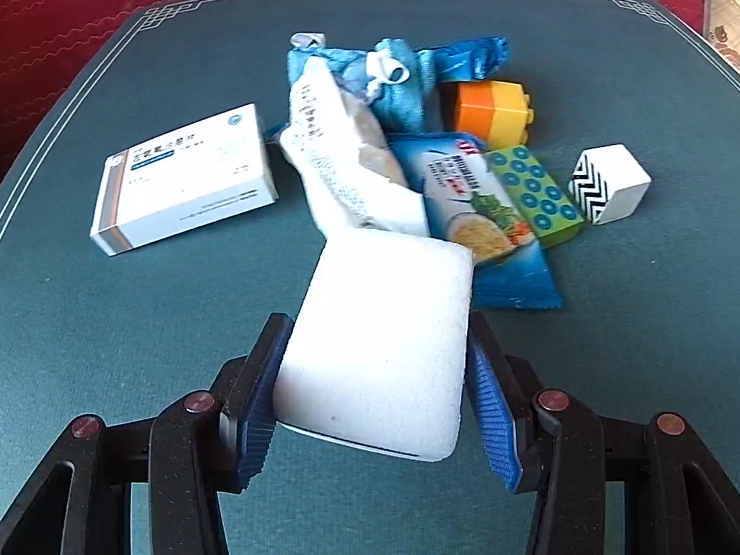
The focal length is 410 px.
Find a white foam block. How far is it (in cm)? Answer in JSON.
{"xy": [370, 374], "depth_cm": 9.2}
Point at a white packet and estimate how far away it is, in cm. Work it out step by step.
Pixel: (334, 142)
Opposite edges: (304, 186), (384, 137)
Size in the image = sqrt((384 - 304)^2 + (186 - 137)^2) = 94 px
Physical size ≈ 4.4 cm
Depth = focal length * physical size / size in the image = 410 * 4.4 / 94 = 19.2 cm
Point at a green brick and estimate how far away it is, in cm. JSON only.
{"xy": [552, 214], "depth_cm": 18.8}
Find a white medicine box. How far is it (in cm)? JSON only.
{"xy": [204, 172], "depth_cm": 19.3}
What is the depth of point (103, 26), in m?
0.501
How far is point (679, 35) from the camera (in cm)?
39.7
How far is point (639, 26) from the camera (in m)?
0.398
